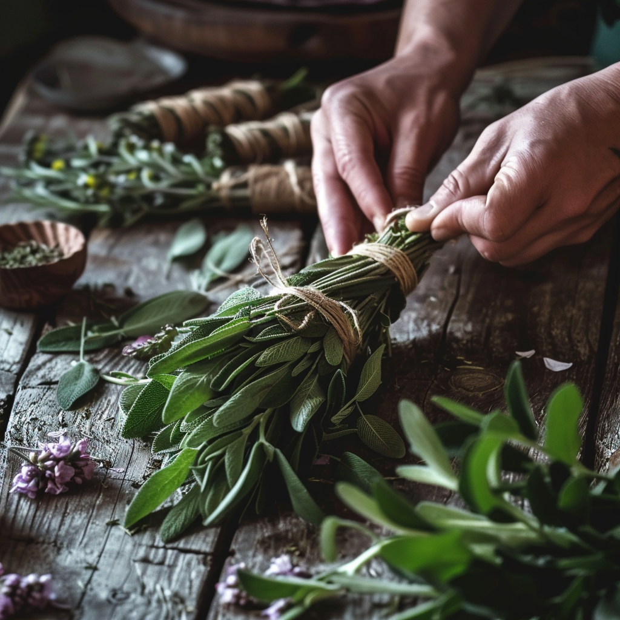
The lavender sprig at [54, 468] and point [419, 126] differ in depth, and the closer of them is the lavender sprig at [54, 468].
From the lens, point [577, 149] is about 67 cm away.
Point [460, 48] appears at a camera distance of 84 cm.
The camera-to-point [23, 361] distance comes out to 72 cm.
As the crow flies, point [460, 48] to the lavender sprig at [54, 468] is 43 cm.
